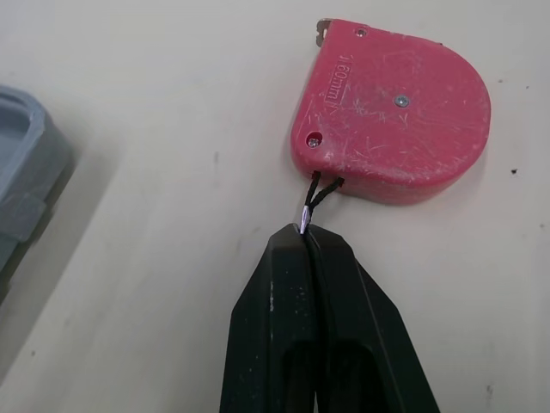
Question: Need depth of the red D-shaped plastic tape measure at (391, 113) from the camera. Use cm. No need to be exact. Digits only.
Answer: 10

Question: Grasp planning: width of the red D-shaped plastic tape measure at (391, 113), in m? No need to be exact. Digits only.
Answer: 0.06

